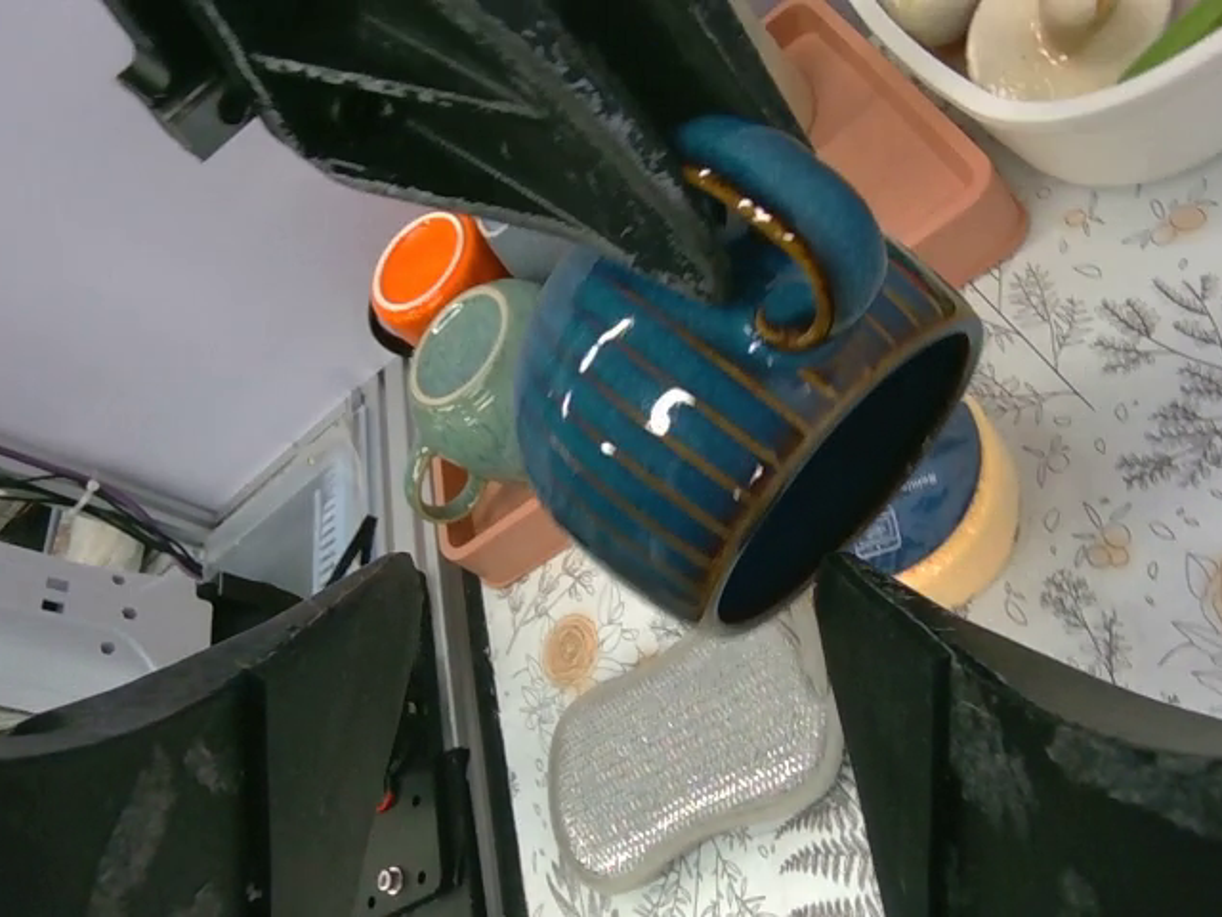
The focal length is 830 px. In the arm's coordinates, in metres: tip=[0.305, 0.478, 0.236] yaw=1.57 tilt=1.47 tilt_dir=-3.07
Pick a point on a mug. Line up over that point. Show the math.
Mug: at (701, 449)
Where the gripper would land: (616, 569)
Offset right in the image ≈ 0.029 m
Offset up in the image ≈ 0.004 m
Image right, in the arm's axes = (cos(yaw), sin(yaw)) = (cos(1.57), sin(1.57)) = (0.001, 1.000)
Image up, in the arm's axes = (-sin(yaw), cos(yaw)) = (-1.000, 0.001)
Move = offset right * image right + offset up * image up = 0.029 * (0.001, 1.000) + 0.004 * (-1.000, 0.001) = (-0.004, 0.029) m
New position = tip + move = (0.305, 0.478) + (-0.004, 0.029) = (0.301, 0.507) m
Distance to move = sqrt((-0.004)^2 + 0.029^2) = 0.029 m
Lined up before the move (within 0.02 m)? 0.029 >= 0.02, so no
